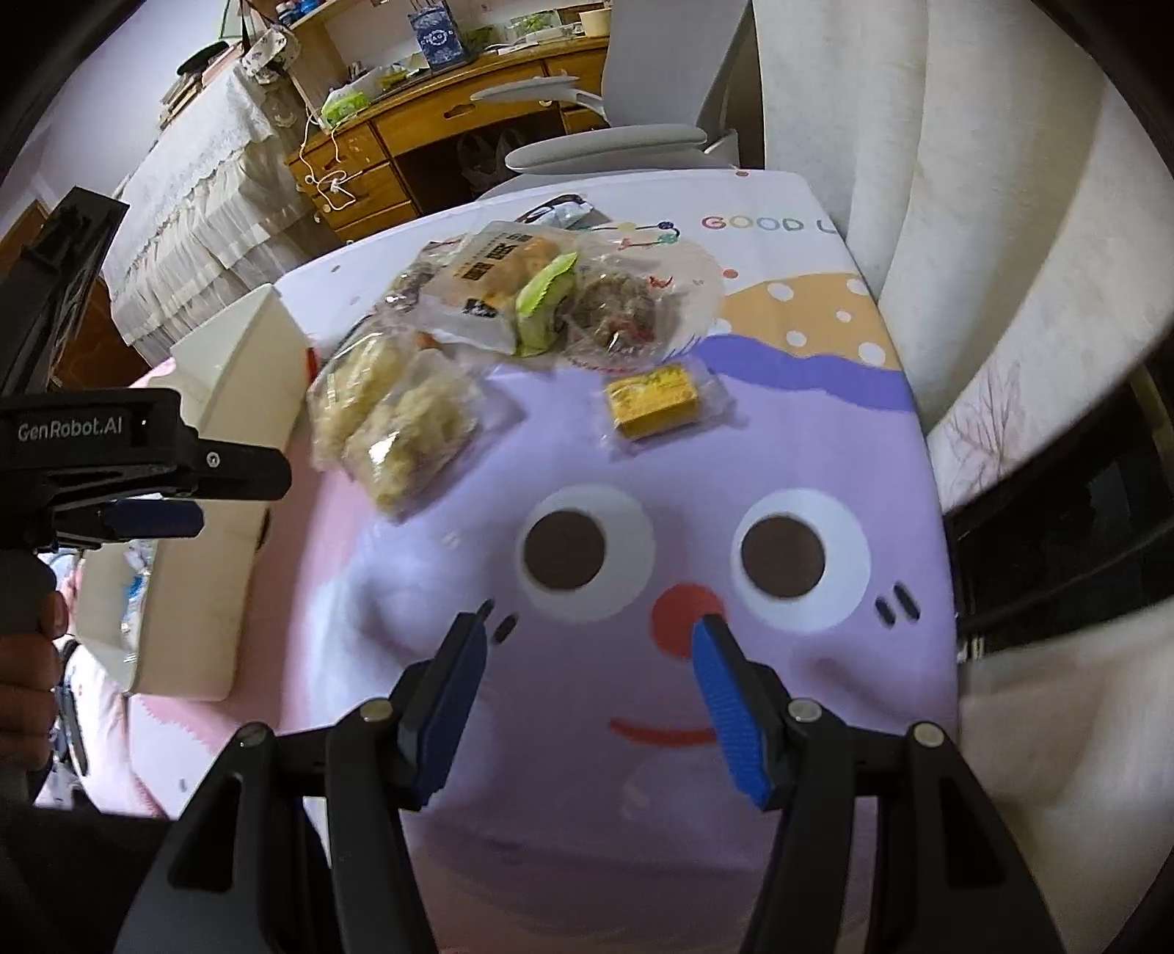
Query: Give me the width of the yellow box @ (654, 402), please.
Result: That'd be about 3.1 cm.
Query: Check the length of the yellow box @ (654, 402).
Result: 4.3 cm or so.
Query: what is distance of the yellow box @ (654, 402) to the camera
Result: The depth is 20.9 cm.
